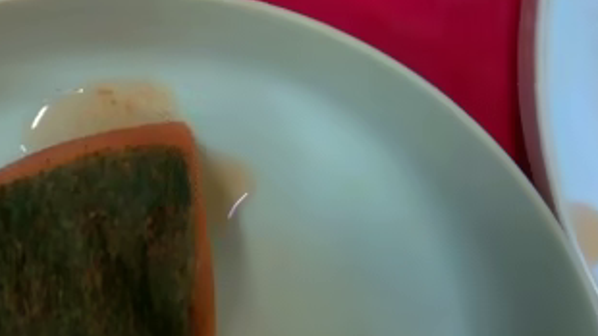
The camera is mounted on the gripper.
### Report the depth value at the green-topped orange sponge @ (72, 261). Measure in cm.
10.3 centimetres.

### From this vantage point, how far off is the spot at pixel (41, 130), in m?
0.112 metres.

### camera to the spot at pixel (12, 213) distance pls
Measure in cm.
10.2 centimetres.

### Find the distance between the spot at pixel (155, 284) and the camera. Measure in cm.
10.7 centimetres.

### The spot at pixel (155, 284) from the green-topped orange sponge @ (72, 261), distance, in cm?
1.5 centimetres.

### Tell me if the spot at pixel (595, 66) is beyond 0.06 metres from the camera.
Yep.

